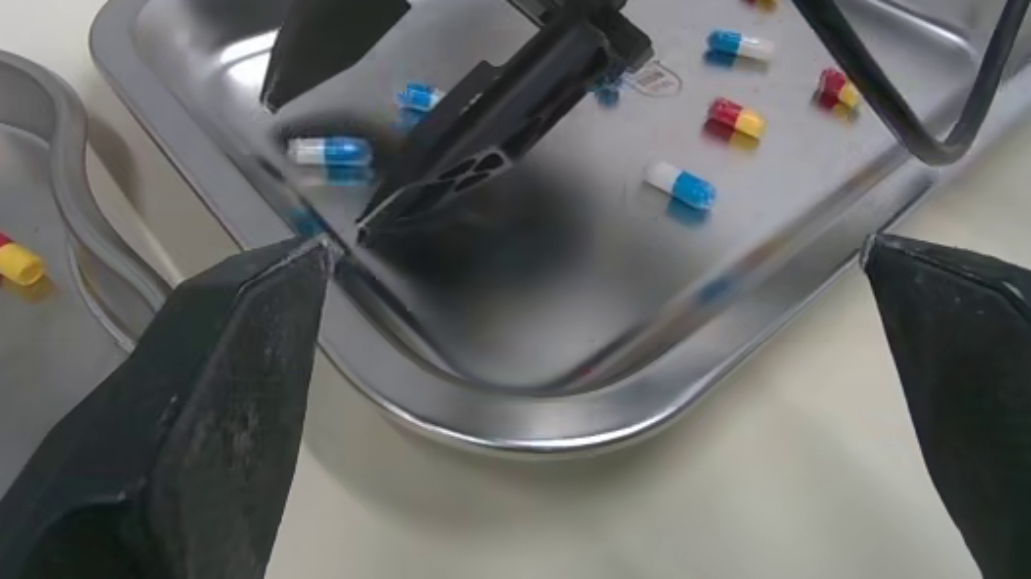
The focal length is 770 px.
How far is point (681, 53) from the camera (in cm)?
28.0
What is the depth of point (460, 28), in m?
0.28
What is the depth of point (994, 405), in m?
0.08
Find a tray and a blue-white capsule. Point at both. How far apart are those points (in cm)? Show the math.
Tray: pixel (560, 313), depth ~ 18.3 cm
Blue-white capsule: pixel (308, 151), depth ~ 21.4 cm
Difference in the image plane ~ 8.0 cm
Depth difference = 21.4 - 18.3 = 3.1 cm
Distance = sqrt(difference in the image plane**2 + depth difference**2) = sqrt(8.0**2 + 3.1**2) = 8.6 cm
